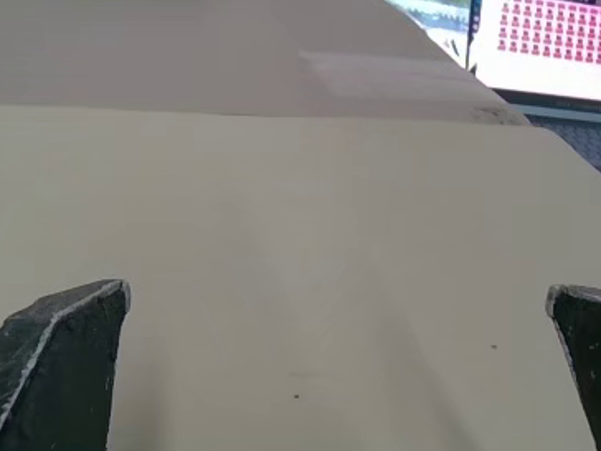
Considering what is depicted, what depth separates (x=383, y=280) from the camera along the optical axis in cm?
19.4

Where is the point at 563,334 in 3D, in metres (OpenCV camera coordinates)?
(0.041, 0.017, 0.099)

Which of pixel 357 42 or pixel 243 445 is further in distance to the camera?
pixel 357 42

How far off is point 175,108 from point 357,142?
7.5 cm

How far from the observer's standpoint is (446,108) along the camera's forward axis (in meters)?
0.323

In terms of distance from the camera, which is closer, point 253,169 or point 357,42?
point 253,169

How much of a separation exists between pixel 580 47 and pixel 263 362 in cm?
75.1

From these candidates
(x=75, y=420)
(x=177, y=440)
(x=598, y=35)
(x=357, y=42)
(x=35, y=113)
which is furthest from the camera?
(x=598, y=35)

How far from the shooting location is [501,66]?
0.752 metres

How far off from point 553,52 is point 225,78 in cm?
60.0

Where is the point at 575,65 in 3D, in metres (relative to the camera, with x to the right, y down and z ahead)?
(0.332, -0.193, 0.774)

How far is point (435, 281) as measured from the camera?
0.199 m

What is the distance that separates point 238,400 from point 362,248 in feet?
0.250

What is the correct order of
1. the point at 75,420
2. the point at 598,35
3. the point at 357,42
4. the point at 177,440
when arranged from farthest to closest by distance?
the point at 598,35
the point at 357,42
the point at 177,440
the point at 75,420

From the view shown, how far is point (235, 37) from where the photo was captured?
0.336 m

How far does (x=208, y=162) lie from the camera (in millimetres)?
227

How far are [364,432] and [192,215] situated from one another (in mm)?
87

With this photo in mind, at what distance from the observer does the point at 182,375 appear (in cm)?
14.7

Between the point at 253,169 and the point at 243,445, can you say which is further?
the point at 253,169

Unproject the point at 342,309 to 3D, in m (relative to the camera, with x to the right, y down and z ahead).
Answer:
(0.012, 0.023, 0.179)

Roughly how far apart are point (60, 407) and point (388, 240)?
15.1 cm

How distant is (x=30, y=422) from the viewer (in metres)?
0.066

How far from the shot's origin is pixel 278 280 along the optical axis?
0.599ft
